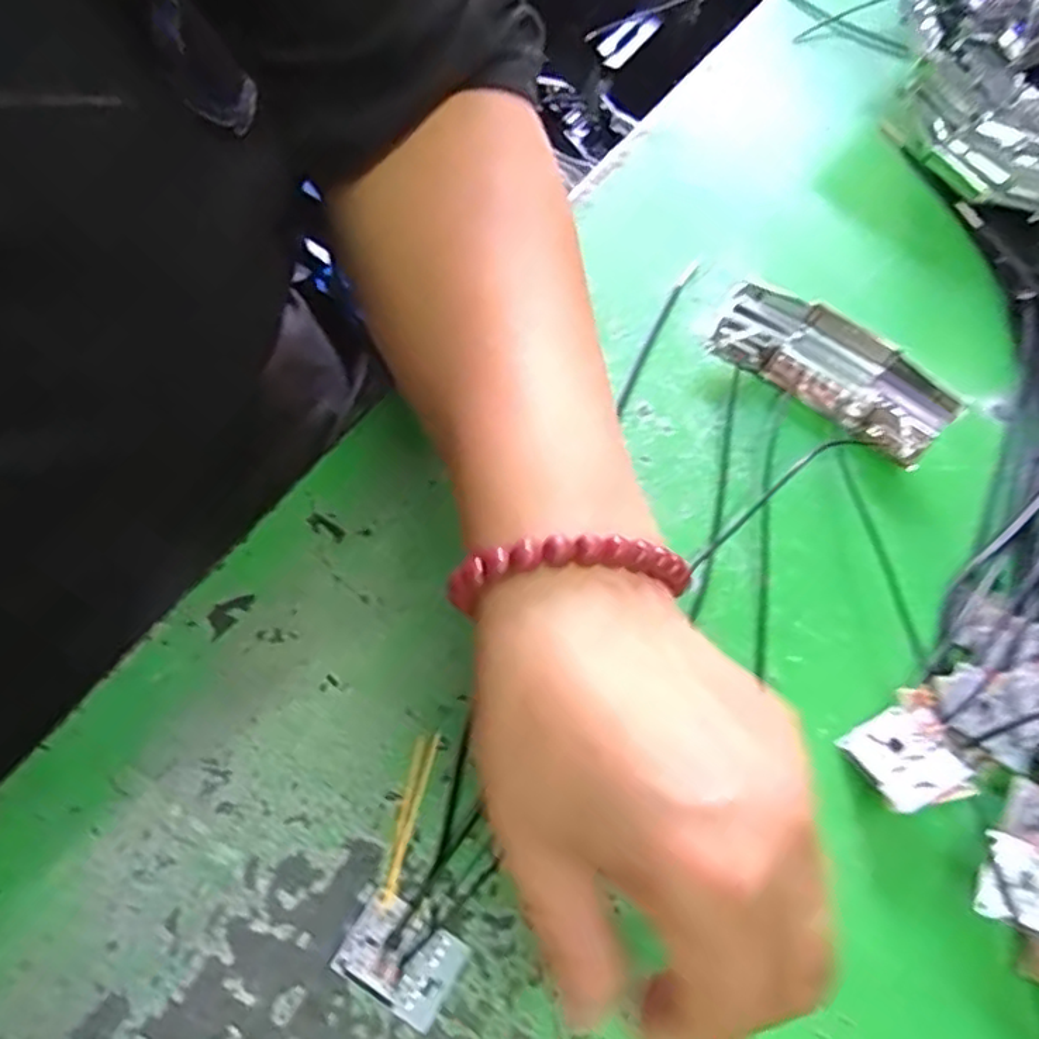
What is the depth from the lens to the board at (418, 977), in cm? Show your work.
Edges: (352, 923), (450, 992)
True size across the line of sight ≈ 3.5 cm
Size in pixels = √((450 - 352)² + (992 - 923)²) = 120 px
Focal length ≈ 790 px
Depth = focal length × true size / size in pixels = 790 × 3.5 / 120 = 23.0 cm
